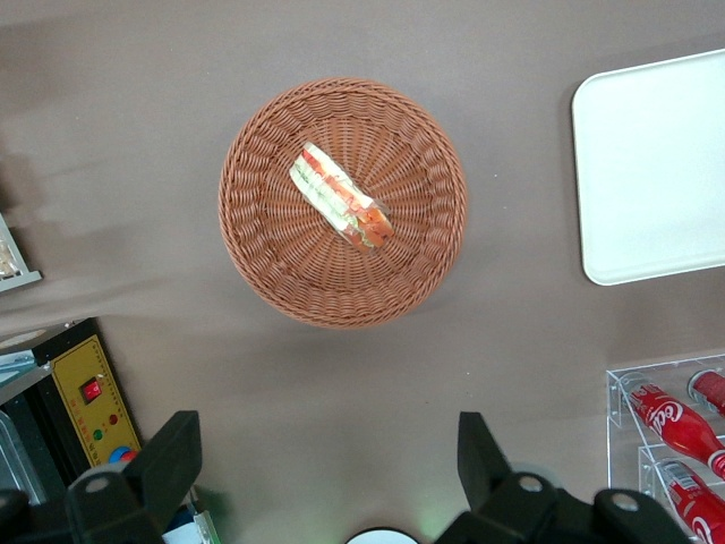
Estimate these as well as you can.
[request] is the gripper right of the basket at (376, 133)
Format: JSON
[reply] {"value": false}
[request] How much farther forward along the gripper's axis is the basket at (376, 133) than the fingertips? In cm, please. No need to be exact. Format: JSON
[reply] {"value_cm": 41}
